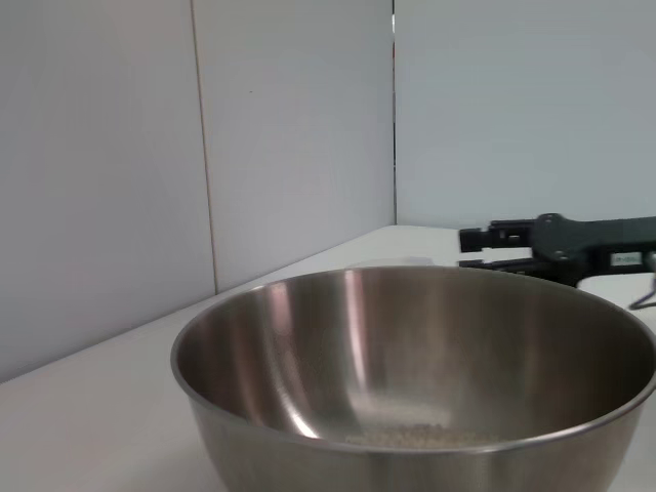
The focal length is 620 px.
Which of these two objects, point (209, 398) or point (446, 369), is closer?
point (209, 398)

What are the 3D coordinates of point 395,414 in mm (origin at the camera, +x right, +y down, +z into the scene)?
(46, 104, 391)

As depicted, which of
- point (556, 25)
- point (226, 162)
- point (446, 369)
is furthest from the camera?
point (556, 25)

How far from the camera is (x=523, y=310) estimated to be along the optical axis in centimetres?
36.4

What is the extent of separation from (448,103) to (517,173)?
14.1 cm

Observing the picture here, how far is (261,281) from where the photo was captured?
0.706 metres

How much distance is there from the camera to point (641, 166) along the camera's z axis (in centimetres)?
77.4

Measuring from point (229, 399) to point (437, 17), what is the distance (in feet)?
2.331

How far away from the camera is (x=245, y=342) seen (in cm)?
35.9

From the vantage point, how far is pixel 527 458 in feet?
0.657

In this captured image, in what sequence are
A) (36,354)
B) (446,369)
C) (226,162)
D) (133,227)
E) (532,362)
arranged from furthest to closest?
(226,162), (133,227), (36,354), (446,369), (532,362)

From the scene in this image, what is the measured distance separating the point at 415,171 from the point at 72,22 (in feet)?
1.878

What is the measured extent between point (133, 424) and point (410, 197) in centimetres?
64.7

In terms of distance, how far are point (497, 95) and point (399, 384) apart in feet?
1.887

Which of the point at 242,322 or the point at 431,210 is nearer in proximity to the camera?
the point at 242,322

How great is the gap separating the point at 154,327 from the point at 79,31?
10.28 inches

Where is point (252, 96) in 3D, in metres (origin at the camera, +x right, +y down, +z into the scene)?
(-0.074, -0.164, 0.677)

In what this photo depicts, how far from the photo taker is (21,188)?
477mm

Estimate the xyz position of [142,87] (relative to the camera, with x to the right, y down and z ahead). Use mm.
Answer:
(-158, -143, 557)

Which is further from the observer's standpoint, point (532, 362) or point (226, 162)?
point (226, 162)

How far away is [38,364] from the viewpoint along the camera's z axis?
1.668 ft

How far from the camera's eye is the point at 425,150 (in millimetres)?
934

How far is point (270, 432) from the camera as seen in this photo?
0.216m
